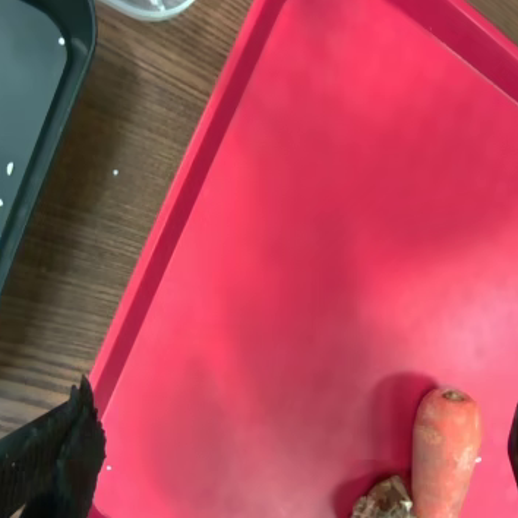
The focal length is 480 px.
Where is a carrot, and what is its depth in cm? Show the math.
Pixel: (447, 425)
Edge pixels: (413, 452), (478, 454)
Size in pixels = √((478 - 413)² + (454 - 452)²) = 65 px
Physical size ≈ 3.3 cm
Depth = focal length × physical size / size in pixels = 480 × 3.3 / 65 = 24.4 cm
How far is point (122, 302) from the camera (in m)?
0.186
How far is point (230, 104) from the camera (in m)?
0.195
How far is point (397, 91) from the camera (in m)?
0.231
